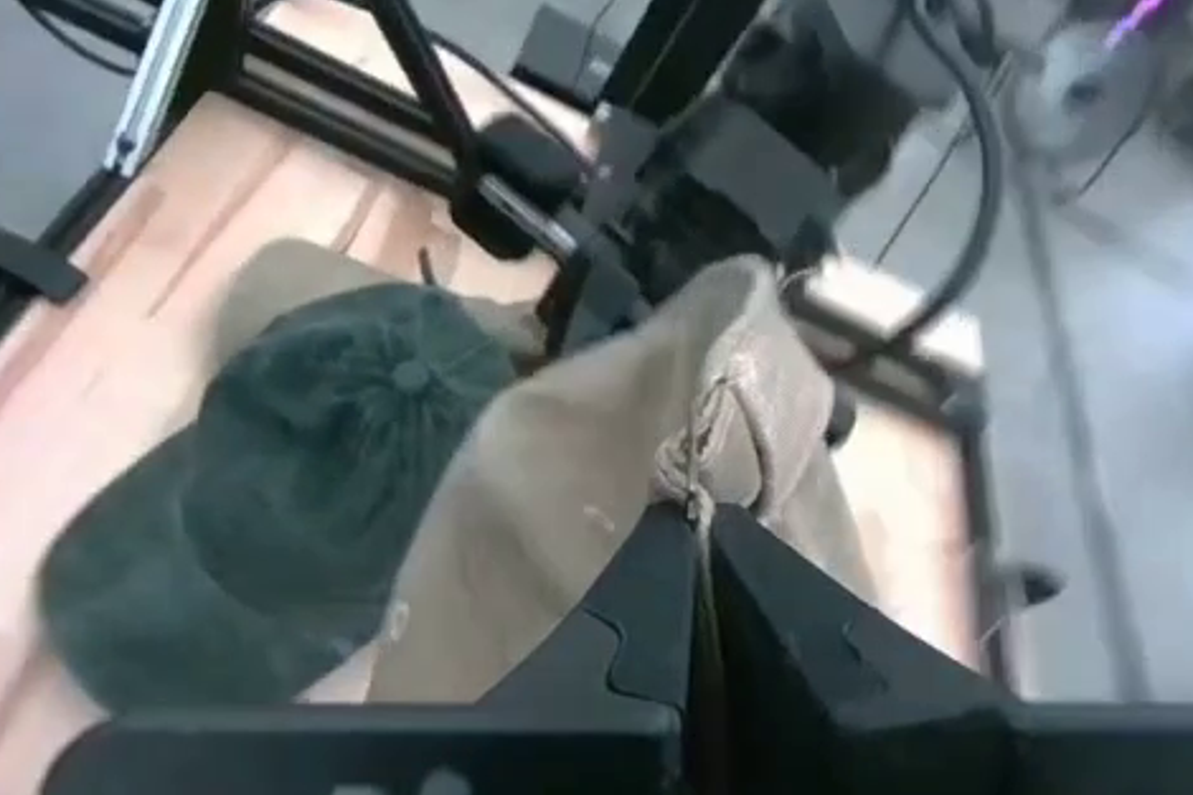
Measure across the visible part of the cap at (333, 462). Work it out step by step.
Actual span ≈ 25.2 cm
Endpoints: (101, 703), (472, 320)
Span in the image = sqrt((472 - 101)^2 + (703 - 320)^2) = 533 px
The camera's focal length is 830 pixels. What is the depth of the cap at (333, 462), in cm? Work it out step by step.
Depth = focal length * actual span / span in the image = 830 * 25.2 / 533 = 39.2 cm
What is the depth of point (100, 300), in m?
0.496
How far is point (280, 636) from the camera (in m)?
0.411
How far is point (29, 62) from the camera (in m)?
1.457
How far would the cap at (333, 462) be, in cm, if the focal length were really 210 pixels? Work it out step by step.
Depth = focal length * actual span / span in the image = 210 * 25.2 / 533 = 9.9 cm
